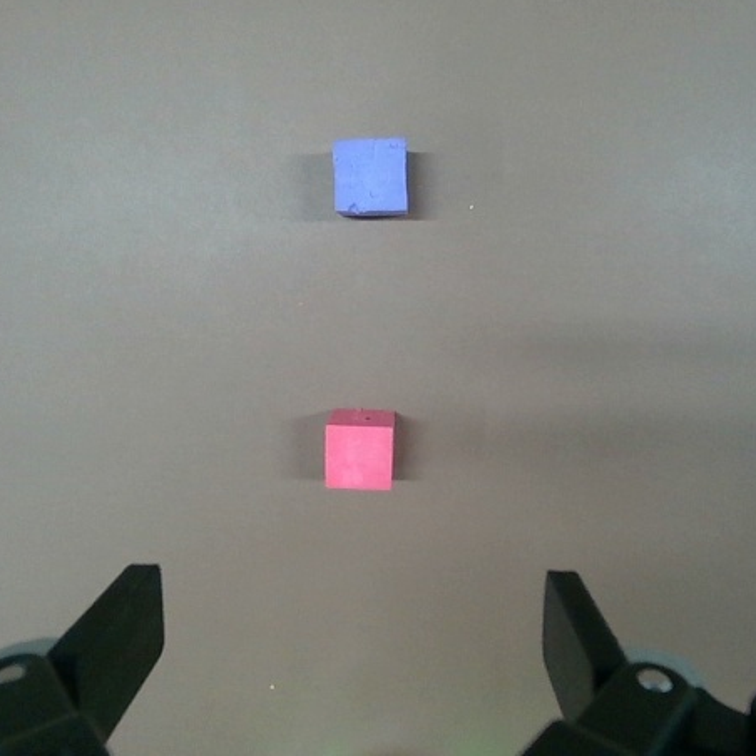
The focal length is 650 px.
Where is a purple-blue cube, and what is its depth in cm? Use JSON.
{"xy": [370, 176], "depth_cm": 54.0}
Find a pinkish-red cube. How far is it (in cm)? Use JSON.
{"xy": [358, 450], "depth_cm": 57.8}
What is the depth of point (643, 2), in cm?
56.9
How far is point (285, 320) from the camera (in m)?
0.620
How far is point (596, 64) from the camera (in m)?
0.578
